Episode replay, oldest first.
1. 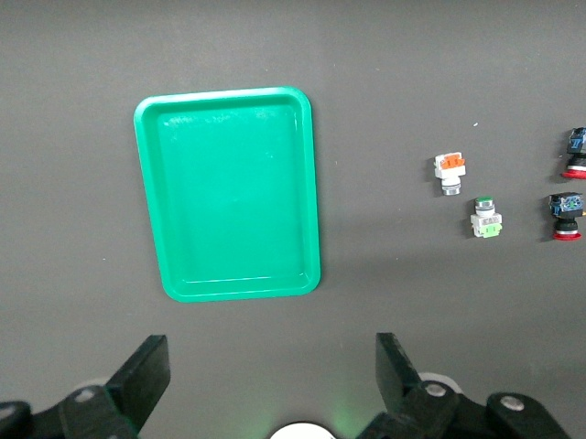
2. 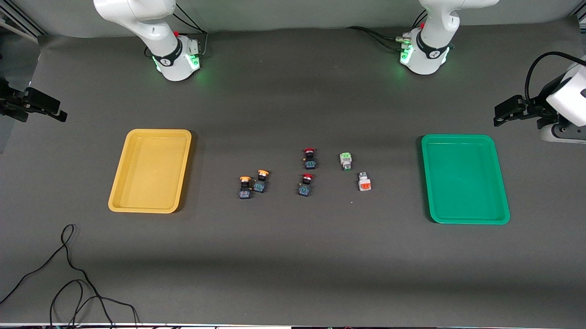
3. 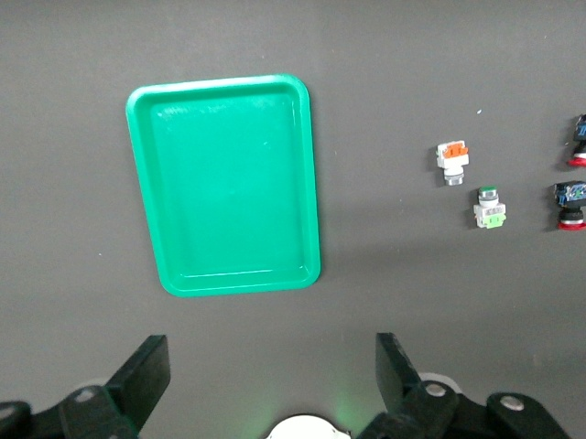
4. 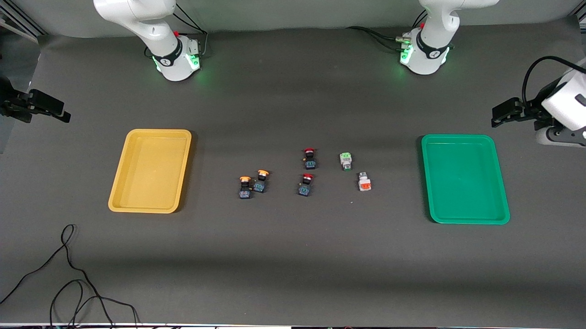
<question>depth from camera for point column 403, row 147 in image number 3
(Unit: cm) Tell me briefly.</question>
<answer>The depth is 55.4 centimeters.</answer>
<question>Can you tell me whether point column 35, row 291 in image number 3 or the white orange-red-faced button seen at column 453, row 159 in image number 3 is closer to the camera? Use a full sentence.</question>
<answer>The white orange-red-faced button seen at column 453, row 159 in image number 3 is the nearer one.</answer>
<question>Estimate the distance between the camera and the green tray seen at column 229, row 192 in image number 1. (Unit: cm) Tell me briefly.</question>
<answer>That's 57.8 centimeters.</answer>
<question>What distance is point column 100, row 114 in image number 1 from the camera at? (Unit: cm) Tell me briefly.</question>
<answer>Estimated at 54.7 centimeters.</answer>
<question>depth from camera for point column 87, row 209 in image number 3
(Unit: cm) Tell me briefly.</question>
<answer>I'd estimate 57.4 centimeters.</answer>
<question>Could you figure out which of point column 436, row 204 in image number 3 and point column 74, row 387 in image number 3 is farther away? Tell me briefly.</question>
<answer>Point column 74, row 387 in image number 3 is more distant.</answer>
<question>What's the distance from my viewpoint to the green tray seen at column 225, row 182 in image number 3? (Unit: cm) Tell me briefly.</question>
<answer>I'd estimate 56.3 centimeters.</answer>
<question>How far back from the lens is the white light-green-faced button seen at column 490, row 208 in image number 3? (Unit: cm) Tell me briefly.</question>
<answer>Its depth is about 55.4 centimeters.</answer>
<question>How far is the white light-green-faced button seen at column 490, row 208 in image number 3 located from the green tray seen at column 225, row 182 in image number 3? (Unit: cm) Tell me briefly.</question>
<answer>They're about 41.9 centimeters apart.</answer>
